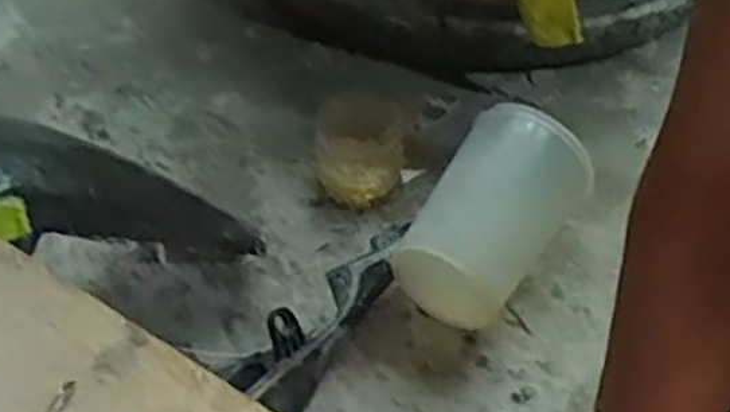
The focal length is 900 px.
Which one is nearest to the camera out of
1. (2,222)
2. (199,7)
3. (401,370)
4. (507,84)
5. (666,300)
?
(666,300)

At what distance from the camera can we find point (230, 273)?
769 mm

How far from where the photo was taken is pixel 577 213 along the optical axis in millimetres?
735

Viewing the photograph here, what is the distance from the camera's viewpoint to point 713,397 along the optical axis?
0.400 meters

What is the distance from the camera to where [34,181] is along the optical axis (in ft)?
1.873

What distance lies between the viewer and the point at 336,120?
0.831m

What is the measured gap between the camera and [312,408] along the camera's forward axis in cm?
68.1

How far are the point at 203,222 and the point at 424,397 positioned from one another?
0.686 feet

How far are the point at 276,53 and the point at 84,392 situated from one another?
72.3 cm

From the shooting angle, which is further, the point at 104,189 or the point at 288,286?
the point at 288,286

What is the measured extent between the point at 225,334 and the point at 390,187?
0.636ft

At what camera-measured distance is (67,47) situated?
0.977 metres

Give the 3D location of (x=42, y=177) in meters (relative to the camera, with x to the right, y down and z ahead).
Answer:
(-0.192, -0.017, 0.576)

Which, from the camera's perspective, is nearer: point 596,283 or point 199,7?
point 596,283

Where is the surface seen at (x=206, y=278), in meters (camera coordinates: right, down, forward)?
(-0.128, 0.059, 0.765)

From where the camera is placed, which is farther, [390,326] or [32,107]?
[32,107]

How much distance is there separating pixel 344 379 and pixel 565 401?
0.553 feet

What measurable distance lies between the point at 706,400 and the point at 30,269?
0.951ft

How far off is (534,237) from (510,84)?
23.2 centimetres

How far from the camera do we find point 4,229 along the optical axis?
0.540m

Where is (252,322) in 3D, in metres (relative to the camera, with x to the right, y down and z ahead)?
(-0.088, 0.094, 0.743)

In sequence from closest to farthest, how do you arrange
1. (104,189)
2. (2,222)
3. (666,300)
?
(666,300) → (2,222) → (104,189)

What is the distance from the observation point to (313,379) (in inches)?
26.79
